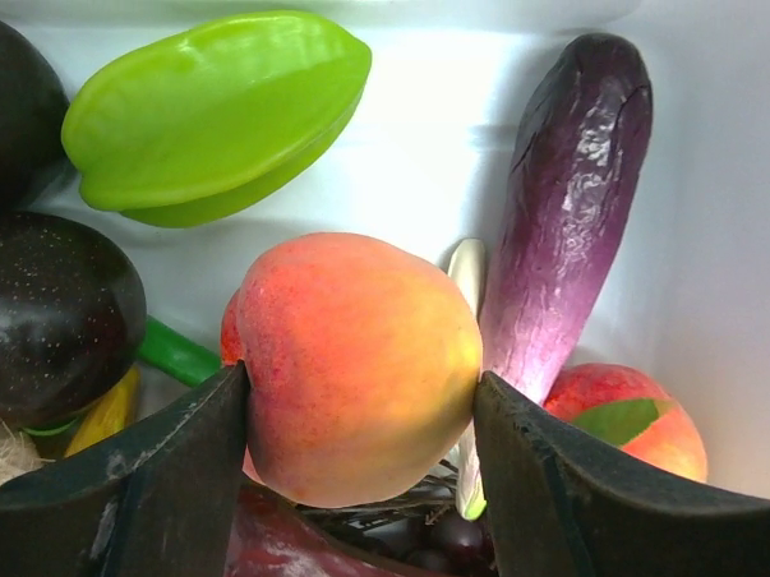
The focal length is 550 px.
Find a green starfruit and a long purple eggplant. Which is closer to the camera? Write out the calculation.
Green starfruit: pixel (212, 106), depth ≈ 15.5 cm
Long purple eggplant: pixel (570, 216), depth ≈ 18.1 cm
Compare the depths: 15.5 < 18.1
Closer to the camera: green starfruit
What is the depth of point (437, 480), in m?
0.21
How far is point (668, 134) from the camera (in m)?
0.21
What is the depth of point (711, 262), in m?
0.20
